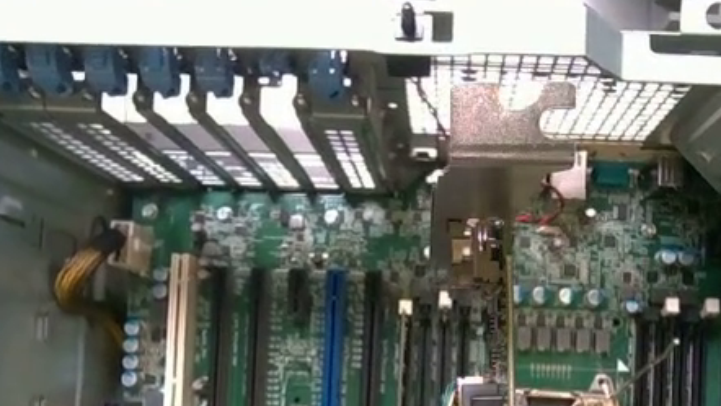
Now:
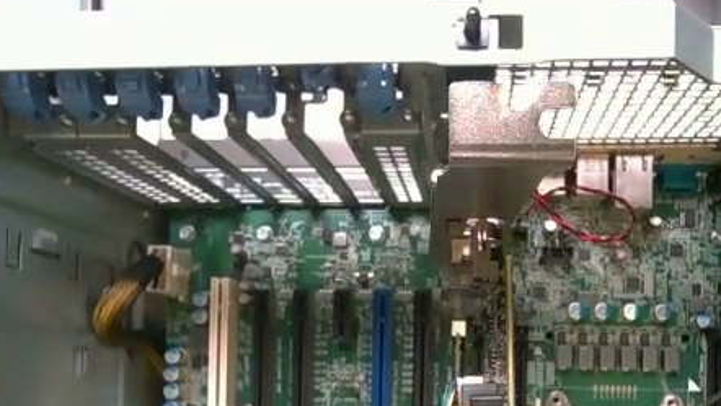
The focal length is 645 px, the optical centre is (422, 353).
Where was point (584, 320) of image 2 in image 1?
[524, 303]
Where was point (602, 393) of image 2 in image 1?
[539, 372]
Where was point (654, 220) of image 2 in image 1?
[589, 212]
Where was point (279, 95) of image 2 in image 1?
[237, 78]
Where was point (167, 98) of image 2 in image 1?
[131, 77]
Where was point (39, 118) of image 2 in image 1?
[8, 90]
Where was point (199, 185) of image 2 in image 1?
[162, 164]
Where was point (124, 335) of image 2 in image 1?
[85, 304]
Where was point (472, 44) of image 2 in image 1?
[408, 36]
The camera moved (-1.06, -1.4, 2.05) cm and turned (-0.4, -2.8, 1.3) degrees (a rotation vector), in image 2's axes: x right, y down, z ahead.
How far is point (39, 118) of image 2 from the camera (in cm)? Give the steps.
In image 1: (8, 90)
Lens distortion: small
With the camera's turn undone = (8, 90) rotated by (0.4, 2.8, -1.3) degrees = (44, 101)
Disparity in y = 101 − 118 = -17 px
Pixels from centre = 101 − 353 = -252 px
Depth = (focal length × move down − pixels from centre × move ahead) ÷ disparity = (645 × (-1.4) − (-252) × 2.05) ÷ (-17) = (-903 − (-516.6)) ÷ (-17) = -386.4 ÷ (-17) = 22.7 cm
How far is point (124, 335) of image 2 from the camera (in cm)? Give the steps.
In image 1: (85, 304)
Lens distortion: small
With the camera's turn undone = (85, 304) rotated by (0.4, 2.8, -1.3) degrees = (123, 308)
Disparity in y = 308 − 335 = -27 px
Pixels from centre = 308 − 353 = -45 px
Depth = (focal length × move down − pixels from centre × move ahead) ÷ disparity = (645 × (-1.4) − (-45) × 2.05) ÷ (-27) = (-903 − (-92.25)) ÷ (-27) = -810.75 ÷ (-27) = 30.0 cm
